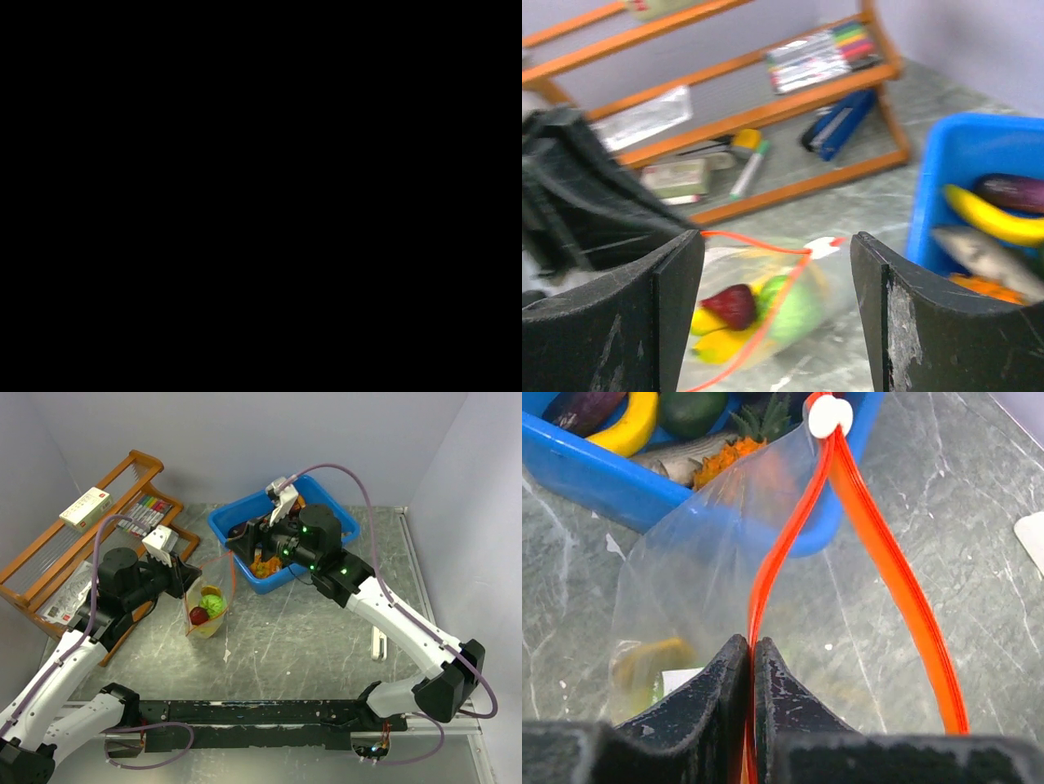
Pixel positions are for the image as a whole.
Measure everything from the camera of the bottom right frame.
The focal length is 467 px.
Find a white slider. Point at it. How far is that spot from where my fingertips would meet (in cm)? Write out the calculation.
Where the fingertips would meet: pixel (750, 645), depth ≈ 14.9 cm
White slider: pixel (830, 417), depth ≈ 17.0 cm
Ahead = object depth − fingertip depth = 17.0 − 14.9 = 2.1 cm
Right of the fingertips ≈ 2.8 cm
Down from the fingertips ≈ -8.1 cm
Straight-line distance = √(ahead² + right² + down²) = √(2.1² + 2.8² + (-8.1)²) = 8.8 cm
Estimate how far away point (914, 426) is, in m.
0.623
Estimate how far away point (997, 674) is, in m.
0.491
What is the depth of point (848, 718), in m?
0.429
